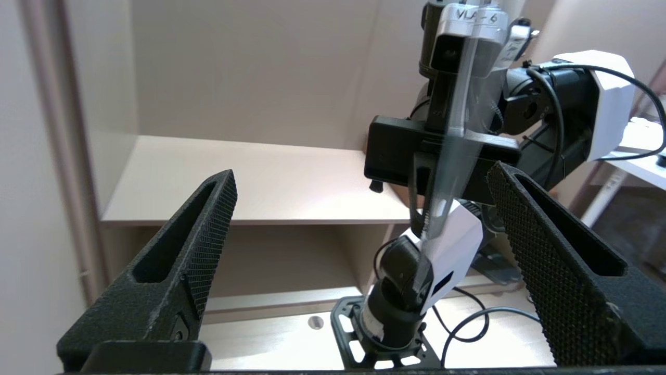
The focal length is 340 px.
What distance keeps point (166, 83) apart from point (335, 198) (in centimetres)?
63.5

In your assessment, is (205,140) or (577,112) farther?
(205,140)

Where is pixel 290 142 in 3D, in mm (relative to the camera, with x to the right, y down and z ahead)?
(-163, -185, 1268)

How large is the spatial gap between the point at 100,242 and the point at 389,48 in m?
1.037

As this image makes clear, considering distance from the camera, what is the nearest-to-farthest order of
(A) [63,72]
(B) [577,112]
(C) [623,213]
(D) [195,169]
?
(B) [577,112] → (A) [63,72] → (D) [195,169] → (C) [623,213]

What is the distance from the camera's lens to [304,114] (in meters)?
1.224

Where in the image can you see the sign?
[453, 140]

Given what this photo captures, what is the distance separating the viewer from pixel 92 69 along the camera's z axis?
27.00 inches

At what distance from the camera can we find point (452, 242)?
0.410 meters

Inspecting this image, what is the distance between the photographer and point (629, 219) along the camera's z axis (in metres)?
1.762

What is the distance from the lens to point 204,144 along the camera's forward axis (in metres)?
1.154

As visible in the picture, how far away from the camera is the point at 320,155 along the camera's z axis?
1.264 meters

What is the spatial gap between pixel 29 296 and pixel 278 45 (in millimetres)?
897

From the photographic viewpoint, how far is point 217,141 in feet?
3.891

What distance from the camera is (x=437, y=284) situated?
0.433 metres

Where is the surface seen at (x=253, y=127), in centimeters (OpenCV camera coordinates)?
(-28.5, -22.8, 120.0)

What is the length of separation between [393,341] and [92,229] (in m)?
0.672

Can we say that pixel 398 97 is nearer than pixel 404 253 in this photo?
No
